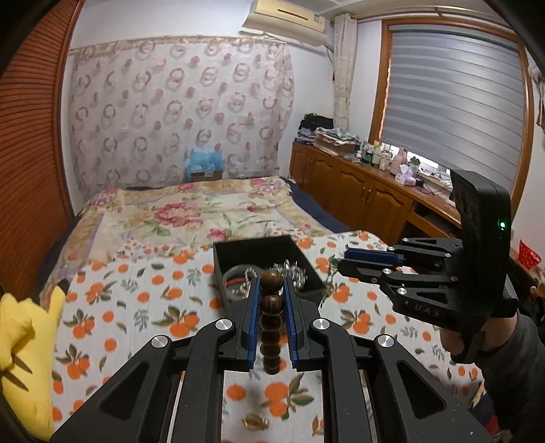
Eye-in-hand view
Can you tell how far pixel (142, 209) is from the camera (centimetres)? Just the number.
103.0
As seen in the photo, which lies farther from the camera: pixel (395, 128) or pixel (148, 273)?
pixel (395, 128)
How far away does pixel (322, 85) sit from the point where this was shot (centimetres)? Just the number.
193.9
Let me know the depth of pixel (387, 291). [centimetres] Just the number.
14.6
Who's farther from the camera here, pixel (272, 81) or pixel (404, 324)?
pixel (272, 81)
